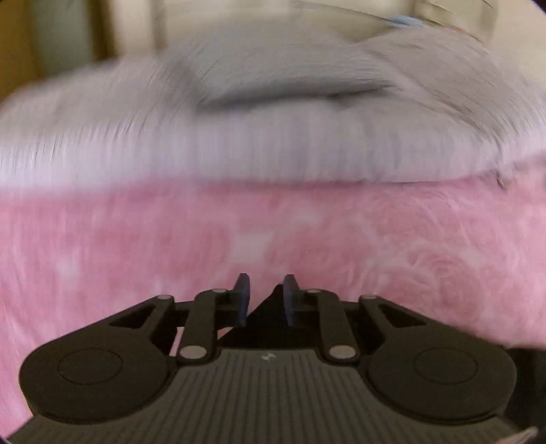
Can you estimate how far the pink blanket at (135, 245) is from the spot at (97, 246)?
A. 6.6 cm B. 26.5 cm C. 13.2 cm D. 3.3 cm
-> A
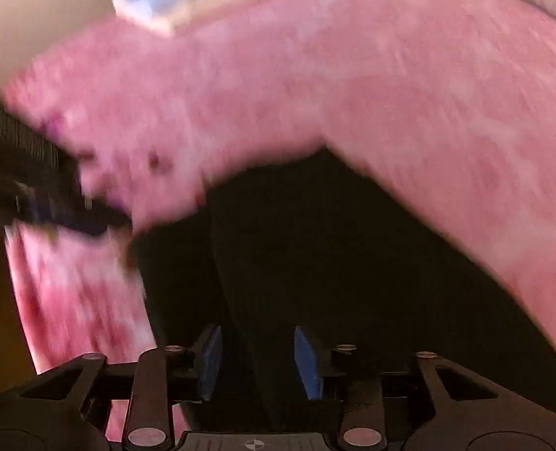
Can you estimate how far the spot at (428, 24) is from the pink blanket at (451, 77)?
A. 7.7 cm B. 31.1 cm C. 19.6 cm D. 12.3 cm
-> D
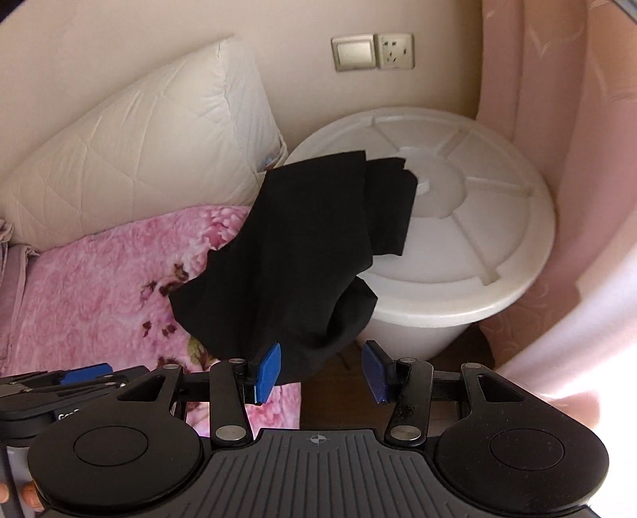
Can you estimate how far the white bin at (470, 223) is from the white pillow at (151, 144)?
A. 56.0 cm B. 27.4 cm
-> A
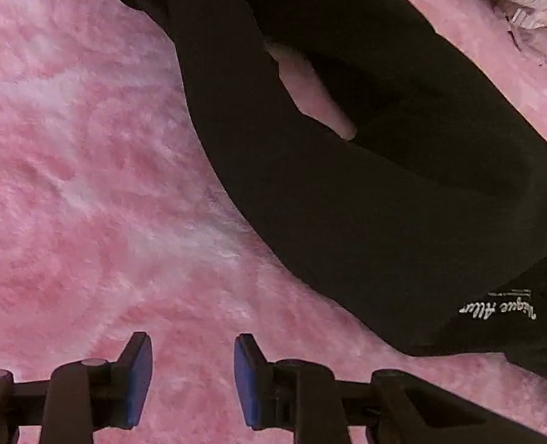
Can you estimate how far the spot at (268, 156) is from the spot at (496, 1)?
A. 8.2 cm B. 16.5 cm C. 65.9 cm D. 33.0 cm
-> C
